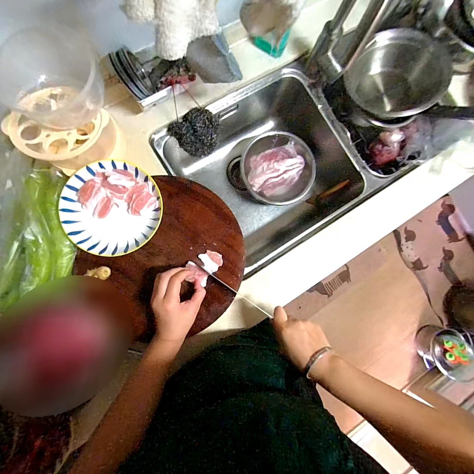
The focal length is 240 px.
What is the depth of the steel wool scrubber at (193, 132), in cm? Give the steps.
Edge pixels: (167, 131), (218, 131)
Real size ≈ 12.0 cm
Apparent size = 218 - 167 = 51 px
Distance from the camera = focal length * real size / apparent size = 240 * 12.0 / 51 = 56.5 cm
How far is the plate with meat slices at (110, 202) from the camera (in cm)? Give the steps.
Edge pixels: (58, 208), (162, 208)
Real size ≈ 19.6 cm
Apparent size = 162 - 58 = 104 px
Distance from the camera = focal length * real size / apparent size = 240 * 19.6 / 104 = 45.2 cm
